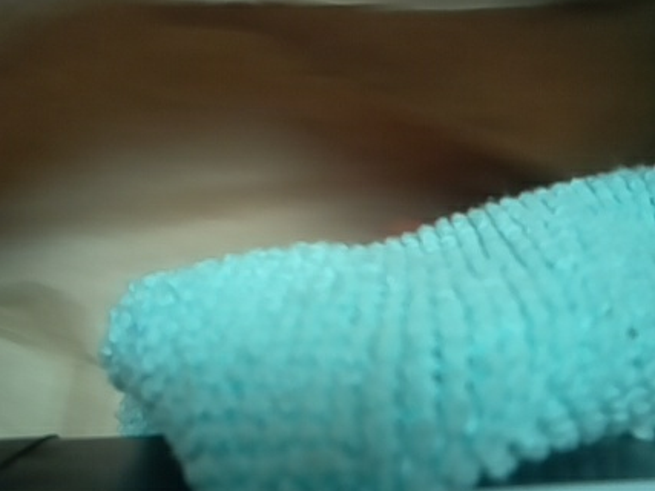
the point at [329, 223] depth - 6.8 in
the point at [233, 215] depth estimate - 6.4 in
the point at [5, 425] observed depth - 5.4 in
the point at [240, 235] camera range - 6.4 in
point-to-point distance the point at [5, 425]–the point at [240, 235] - 3.7 in
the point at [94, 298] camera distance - 5.9 in
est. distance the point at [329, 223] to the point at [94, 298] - 3.1 in
